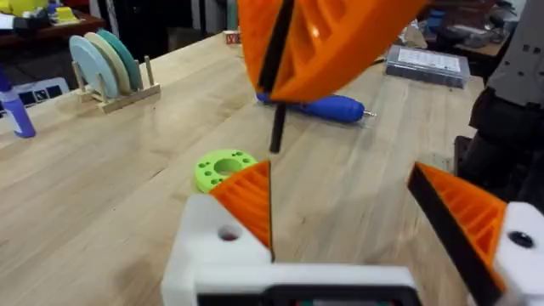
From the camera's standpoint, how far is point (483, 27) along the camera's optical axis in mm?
1499

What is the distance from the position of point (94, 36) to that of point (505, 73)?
60.2 centimetres

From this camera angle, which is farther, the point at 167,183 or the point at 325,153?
the point at 325,153

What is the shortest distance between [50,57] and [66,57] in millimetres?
101

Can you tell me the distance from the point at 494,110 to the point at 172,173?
415 mm

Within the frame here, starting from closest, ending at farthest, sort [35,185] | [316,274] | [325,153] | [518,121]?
[316,274]
[518,121]
[35,185]
[325,153]

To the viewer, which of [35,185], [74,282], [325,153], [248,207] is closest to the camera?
[248,207]

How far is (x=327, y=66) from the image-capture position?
0.092 metres

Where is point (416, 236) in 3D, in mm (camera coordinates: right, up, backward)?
(178, -97, -373)

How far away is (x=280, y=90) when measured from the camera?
106mm

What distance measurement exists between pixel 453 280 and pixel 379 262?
0.077m

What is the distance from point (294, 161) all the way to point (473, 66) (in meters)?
1.170

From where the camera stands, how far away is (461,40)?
137.5 cm

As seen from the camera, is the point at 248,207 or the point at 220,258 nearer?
the point at 220,258

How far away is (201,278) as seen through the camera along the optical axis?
13.3 cm

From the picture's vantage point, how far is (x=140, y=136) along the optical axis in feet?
1.654

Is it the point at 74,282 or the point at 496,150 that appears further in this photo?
the point at 496,150

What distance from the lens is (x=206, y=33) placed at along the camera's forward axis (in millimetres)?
2286

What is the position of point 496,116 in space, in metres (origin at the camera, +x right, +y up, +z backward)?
(0.267, 0.046, -0.364)

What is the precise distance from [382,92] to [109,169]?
0.579 metres

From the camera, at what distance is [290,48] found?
0.331 feet

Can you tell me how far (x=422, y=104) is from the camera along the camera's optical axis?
0.673m

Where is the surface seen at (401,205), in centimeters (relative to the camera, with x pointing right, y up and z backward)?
(17.7, -6.6, -41.6)
